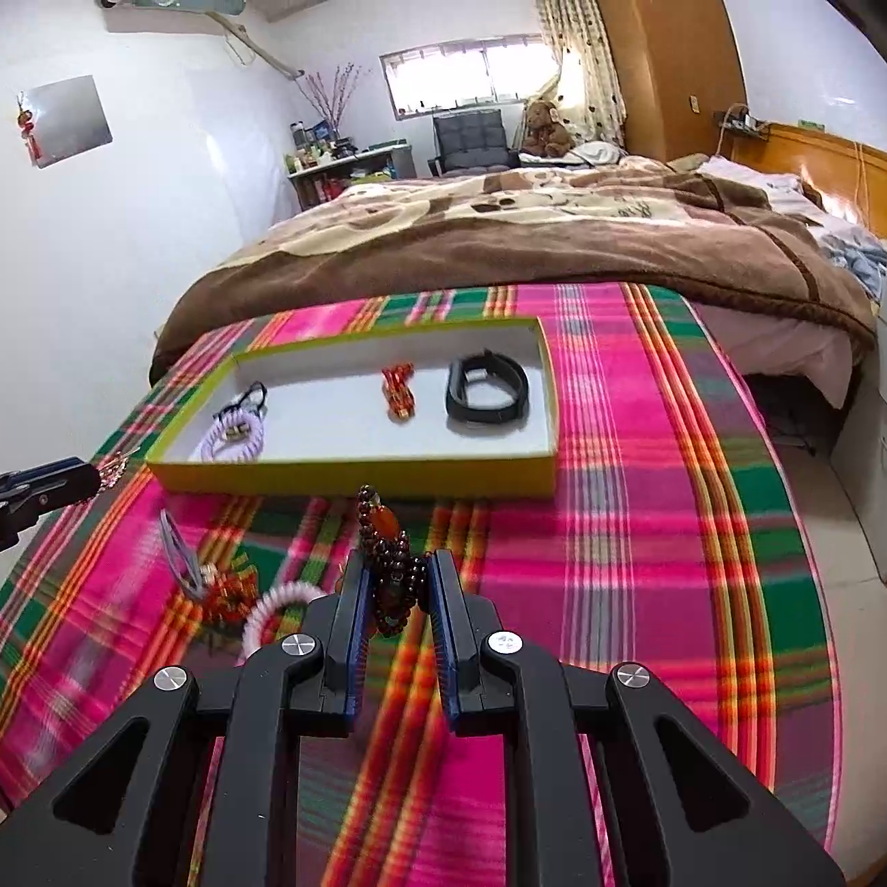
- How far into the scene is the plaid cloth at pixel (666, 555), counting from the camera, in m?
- 0.167m
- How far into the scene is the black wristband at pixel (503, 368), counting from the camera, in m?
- 0.282m
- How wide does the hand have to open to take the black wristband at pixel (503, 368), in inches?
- 2.1in
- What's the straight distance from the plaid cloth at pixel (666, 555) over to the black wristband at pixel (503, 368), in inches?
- 6.6in
